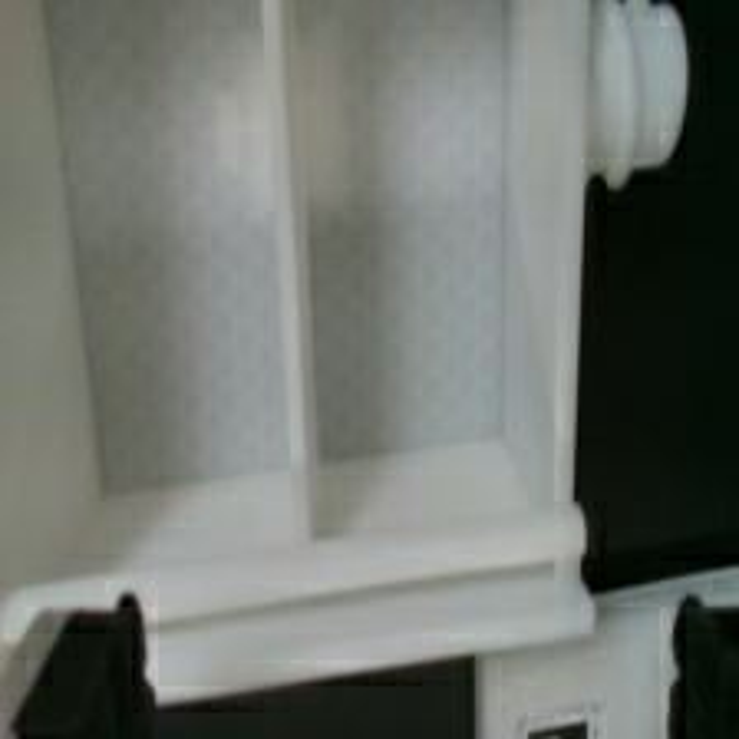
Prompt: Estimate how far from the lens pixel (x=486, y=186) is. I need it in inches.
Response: approximately 6.0 inches

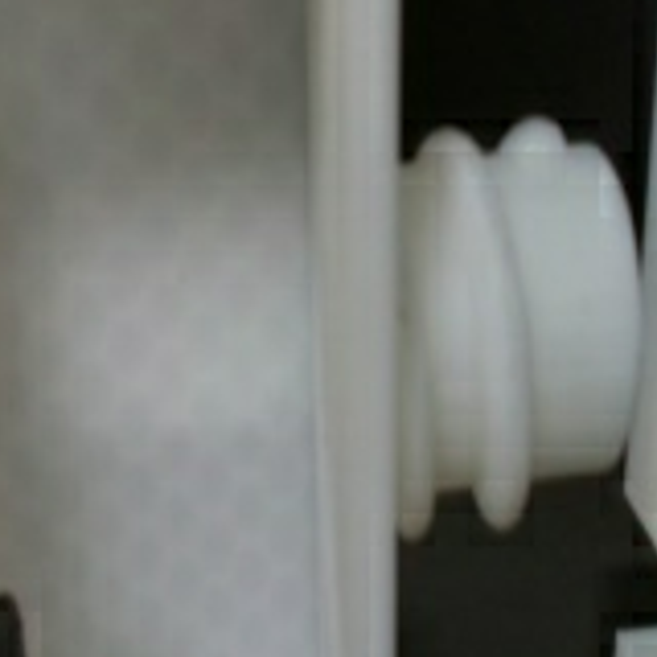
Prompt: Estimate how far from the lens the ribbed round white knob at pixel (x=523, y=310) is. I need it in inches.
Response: approximately 2.6 inches

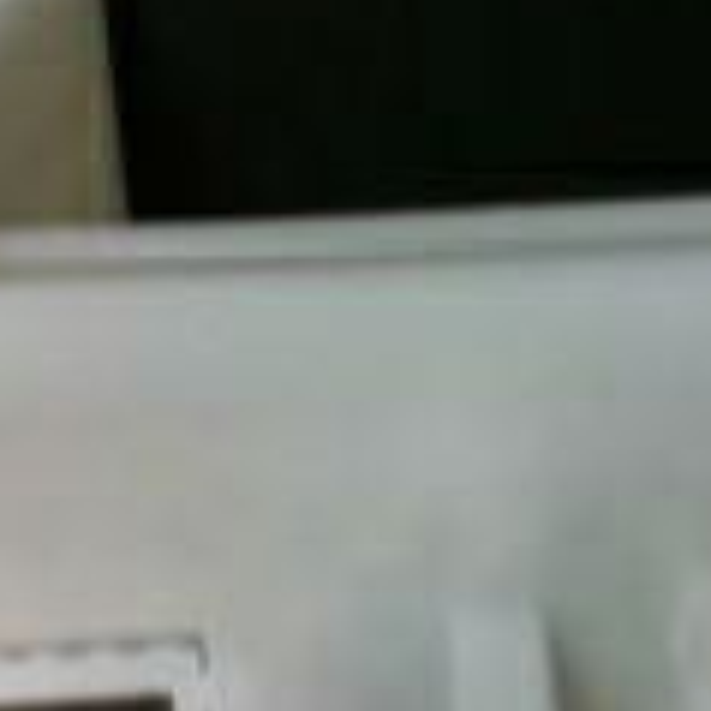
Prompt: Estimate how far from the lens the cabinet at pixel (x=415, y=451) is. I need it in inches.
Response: approximately 2.7 inches

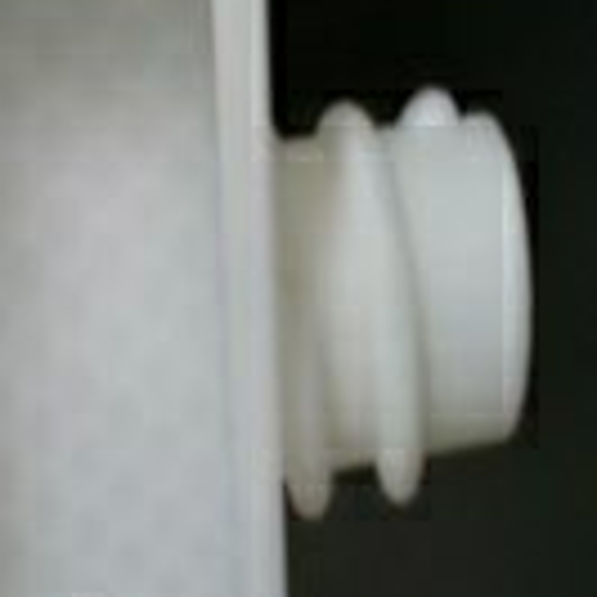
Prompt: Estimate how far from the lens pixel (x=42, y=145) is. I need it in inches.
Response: approximately 3.9 inches

